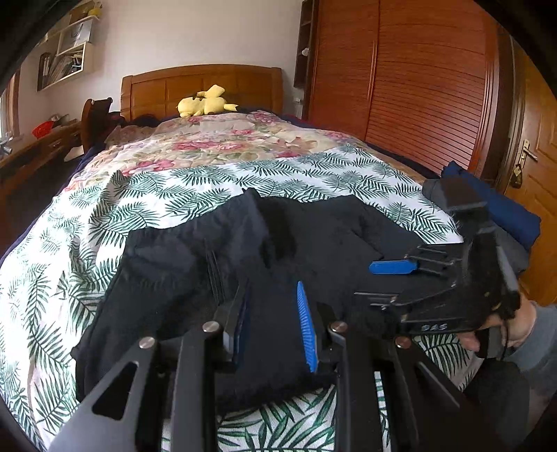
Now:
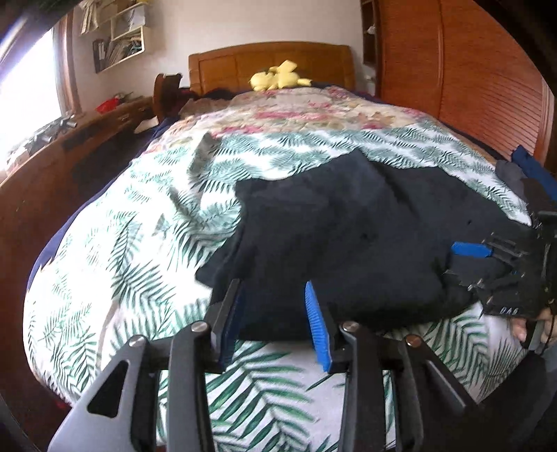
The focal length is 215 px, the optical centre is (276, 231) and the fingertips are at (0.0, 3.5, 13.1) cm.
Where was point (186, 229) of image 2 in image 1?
[77, 293]
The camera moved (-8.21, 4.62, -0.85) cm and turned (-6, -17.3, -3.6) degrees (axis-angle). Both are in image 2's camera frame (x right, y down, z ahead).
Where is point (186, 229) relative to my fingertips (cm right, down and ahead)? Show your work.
Same point in image 1: (77, 293)
Lens distortion: too large to triangulate
Depth ≈ 26.7 cm
Right of the camera ≈ -11.9 cm
Down from the camera ≈ -0.2 cm
Offset = (right, down, depth) - fingertips = (-11.9, -0.2, 26.7) - (0.0, 3.5, 13.1) = (-11.9, -3.7, 13.6) cm
If I closed now, would that point be between the fingertips? no
